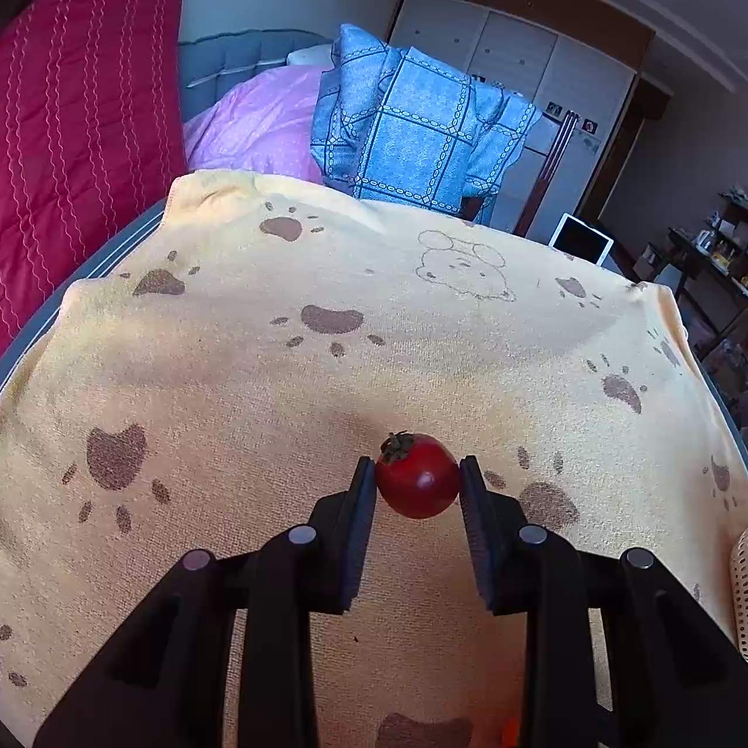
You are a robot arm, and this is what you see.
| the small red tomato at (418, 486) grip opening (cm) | 2.8 |
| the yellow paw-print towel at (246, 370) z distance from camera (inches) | 7.3 |
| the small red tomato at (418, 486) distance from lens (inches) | 4.5 |
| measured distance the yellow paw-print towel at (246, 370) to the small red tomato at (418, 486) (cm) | 12.5 |
